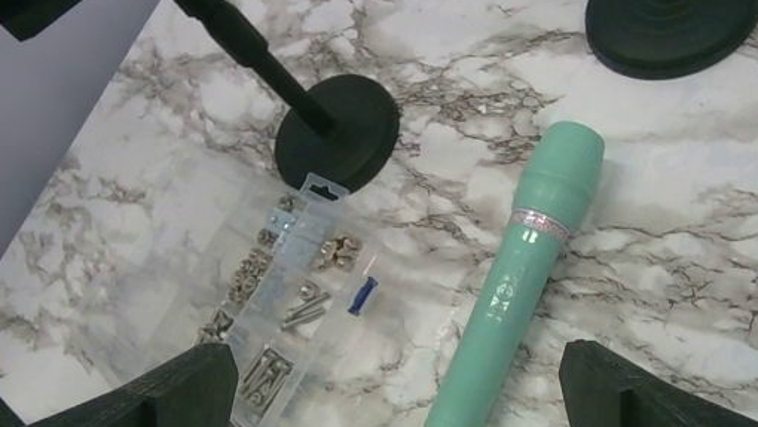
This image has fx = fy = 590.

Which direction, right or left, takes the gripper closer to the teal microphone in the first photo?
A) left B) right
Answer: B
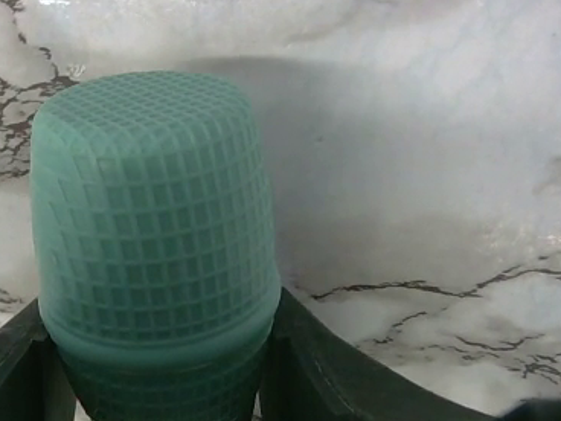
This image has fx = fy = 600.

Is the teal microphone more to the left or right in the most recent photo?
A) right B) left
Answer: B
